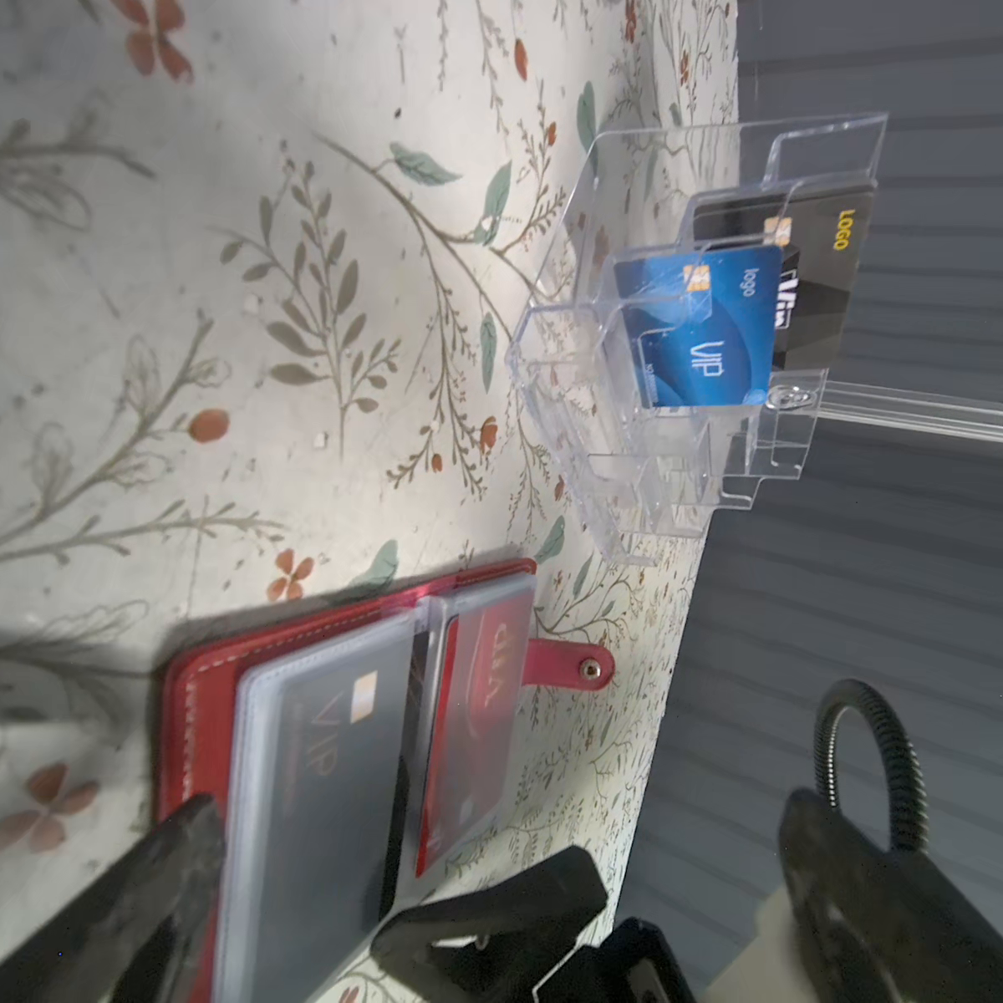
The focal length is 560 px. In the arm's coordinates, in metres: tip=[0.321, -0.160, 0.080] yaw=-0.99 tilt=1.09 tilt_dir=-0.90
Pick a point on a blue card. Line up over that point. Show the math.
Blue card: pixel (705, 332)
Going straight down, the gripper lands at: (283, 715)
Offset right in the picture ≈ 0.172 m
Offset up in the picture ≈ 0.058 m
Picture right, in the arm's axes = (cos(yaw), sin(yaw)) = (cos(-0.99), sin(-0.99)) = (0.549, -0.836)
Picture up, in the arm's axes = (-sin(yaw), cos(yaw)) = (0.836, 0.549)
Move = offset right * picture right + offset up * picture up = 0.172 * (0.549, -0.836) + 0.058 * (0.836, 0.549) = (0.143, -0.112) m
New position = tip + move = (0.321, -0.160) + (0.143, -0.112) = (0.464, -0.272) m
Distance to move = sqrt(0.143^2 + (-0.112)^2) = 0.182 m
Lined up before the move (within 0.02 m)? 0.182 >= 0.02, so no
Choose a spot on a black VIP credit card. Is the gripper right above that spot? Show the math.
Black VIP credit card: pixel (333, 762)
Going straight down, the gripper lands at: (283, 715)
Offset right in the picture ≈ 0.011 m
Offset up in the picture ≈ -0.022 m
Picture right, in the arm's axes = (cos(yaw), sin(yaw)) = (cos(-0.99), sin(-0.99)) = (0.549, -0.836)
Picture up, in the arm's axes = (-sin(yaw), cos(yaw)) = (0.836, 0.549)
Move = offset right * picture right + offset up * picture up = 0.011 * (0.549, -0.836) + (-0.022) * (0.836, 0.549) = (-0.012, -0.021) m
New position = tip + move = (0.321, -0.160) + (-0.012, -0.021) = (0.309, -0.181) m
Distance to move = sqrt((-0.012)^2 + (-0.021)^2) = 0.024 m
Lined up (within 0.02 m)? 0.024 >= 0.02, so no
